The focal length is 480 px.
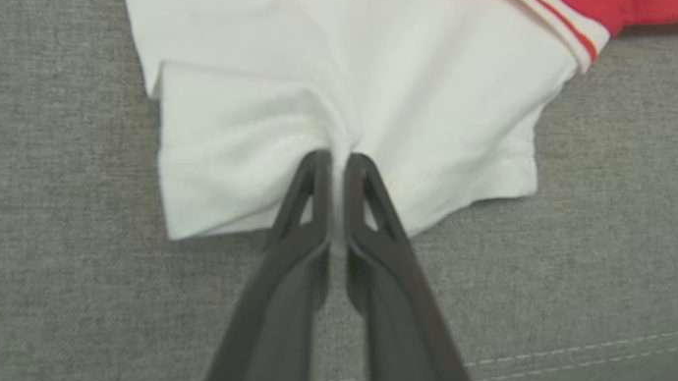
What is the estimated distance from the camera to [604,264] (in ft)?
0.530

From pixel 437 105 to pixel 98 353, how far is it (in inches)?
4.31

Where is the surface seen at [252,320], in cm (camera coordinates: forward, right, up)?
(6.7, -1.2, -1.8)

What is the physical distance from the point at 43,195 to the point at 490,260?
0.125 m

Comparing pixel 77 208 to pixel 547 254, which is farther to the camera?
pixel 547 254

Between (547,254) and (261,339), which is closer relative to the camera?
(261,339)

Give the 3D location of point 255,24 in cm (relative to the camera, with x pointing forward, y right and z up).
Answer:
(12.9, -2.3, 4.6)

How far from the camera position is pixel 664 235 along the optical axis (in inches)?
6.62

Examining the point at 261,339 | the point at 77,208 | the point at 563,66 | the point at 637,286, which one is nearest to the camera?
the point at 261,339

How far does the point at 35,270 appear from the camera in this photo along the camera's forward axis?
114 millimetres

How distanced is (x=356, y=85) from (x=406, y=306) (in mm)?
76

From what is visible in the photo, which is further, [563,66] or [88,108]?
[563,66]

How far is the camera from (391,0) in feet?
0.458

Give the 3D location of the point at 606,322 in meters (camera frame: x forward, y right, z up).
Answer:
(0.165, 0.088, -0.043)

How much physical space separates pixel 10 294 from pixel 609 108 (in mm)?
186

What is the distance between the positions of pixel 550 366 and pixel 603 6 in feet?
0.396

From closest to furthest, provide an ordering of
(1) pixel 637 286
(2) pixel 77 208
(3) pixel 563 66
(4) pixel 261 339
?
(4) pixel 261 339 < (2) pixel 77 208 < (3) pixel 563 66 < (1) pixel 637 286

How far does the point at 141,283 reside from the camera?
121 mm

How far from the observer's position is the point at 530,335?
0.156m

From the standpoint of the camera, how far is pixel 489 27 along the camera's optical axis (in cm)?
14.2

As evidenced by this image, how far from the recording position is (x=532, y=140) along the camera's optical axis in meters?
0.150

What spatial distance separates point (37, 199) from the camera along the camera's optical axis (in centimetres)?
11.4
